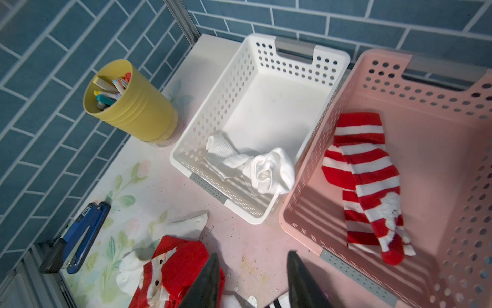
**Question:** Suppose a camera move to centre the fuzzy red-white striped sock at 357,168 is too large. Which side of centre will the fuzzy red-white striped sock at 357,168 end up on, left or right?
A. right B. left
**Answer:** B. left

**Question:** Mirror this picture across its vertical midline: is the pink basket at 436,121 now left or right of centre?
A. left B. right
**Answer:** A. left

